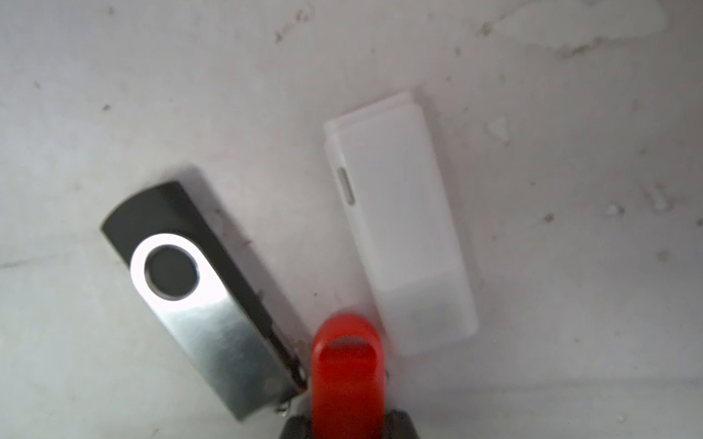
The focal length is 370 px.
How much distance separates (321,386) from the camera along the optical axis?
8.3cm

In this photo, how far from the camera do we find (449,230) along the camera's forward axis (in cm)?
8.3

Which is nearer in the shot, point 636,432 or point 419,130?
point 419,130

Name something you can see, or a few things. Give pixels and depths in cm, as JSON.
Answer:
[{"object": "table", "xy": [567, 244], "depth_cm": 8.6}, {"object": "usb flash drive", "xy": [345, 386], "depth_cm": 8.3}]

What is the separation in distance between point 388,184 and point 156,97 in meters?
0.051

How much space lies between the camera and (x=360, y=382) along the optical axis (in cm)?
8.3

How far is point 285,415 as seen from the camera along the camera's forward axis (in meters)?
0.095

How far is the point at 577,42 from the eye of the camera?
0.077 m

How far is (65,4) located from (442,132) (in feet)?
0.260

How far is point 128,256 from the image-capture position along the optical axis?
0.249 feet

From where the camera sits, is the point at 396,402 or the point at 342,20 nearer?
the point at 342,20

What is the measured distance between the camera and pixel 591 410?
0.096 meters

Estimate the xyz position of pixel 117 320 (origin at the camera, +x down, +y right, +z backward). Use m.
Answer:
(0.023, -0.056, -0.088)

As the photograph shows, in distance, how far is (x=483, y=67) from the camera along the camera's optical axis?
7.7 cm

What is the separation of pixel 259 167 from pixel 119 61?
3.4 centimetres

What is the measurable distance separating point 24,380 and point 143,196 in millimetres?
60

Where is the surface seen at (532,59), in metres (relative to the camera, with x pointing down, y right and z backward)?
(-0.031, 0.037, -0.077)
